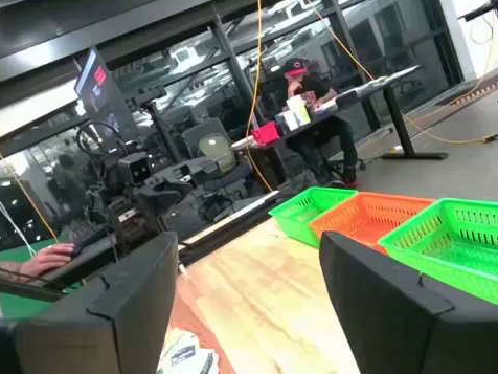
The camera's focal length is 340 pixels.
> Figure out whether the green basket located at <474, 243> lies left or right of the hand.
right
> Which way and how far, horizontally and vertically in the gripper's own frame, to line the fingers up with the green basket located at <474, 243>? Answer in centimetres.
28.3 cm right; 14.6 cm down
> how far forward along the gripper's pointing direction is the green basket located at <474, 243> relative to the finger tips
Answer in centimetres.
24.8 cm
